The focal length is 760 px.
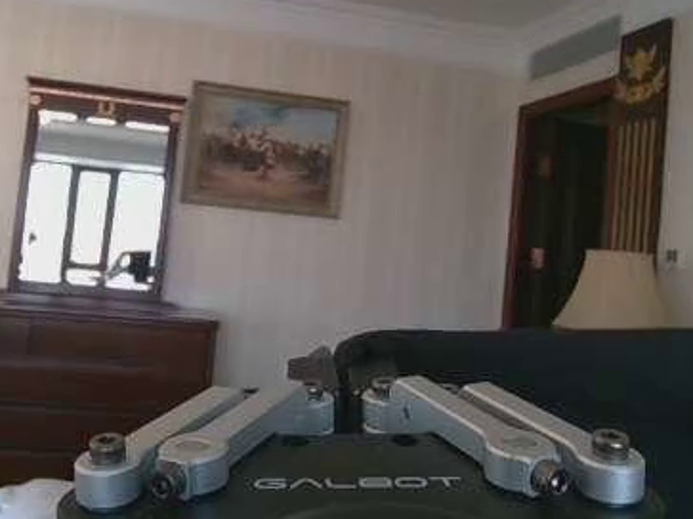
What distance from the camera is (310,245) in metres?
3.819

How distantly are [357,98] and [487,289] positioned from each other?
4.036 feet

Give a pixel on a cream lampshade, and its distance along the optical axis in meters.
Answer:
(615,290), 2.734 meters

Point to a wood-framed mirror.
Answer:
(94, 193)

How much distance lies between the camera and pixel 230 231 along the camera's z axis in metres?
3.698

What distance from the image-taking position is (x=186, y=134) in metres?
3.603

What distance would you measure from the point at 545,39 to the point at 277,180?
1.555 m

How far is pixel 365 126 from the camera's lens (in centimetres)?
388.4

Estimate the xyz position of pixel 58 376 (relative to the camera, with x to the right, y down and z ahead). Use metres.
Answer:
(-1.179, 0.477, 3.039)

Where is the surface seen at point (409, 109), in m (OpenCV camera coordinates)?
(0.325, -0.795, 3.951)

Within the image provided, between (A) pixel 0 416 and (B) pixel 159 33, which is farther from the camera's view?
(B) pixel 159 33

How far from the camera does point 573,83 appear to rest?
11.904 ft

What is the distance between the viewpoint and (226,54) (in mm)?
3657

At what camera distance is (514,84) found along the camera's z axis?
4119 millimetres

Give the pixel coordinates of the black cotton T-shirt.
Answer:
(672,462)

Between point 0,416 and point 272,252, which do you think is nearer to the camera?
point 0,416

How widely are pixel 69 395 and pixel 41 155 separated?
3.689 feet

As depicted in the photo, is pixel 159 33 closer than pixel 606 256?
No

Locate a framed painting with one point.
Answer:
[266,151]

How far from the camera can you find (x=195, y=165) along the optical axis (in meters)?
3.624

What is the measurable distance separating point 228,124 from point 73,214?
859mm

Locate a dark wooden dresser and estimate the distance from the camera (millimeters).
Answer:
(63, 388), 3046 millimeters
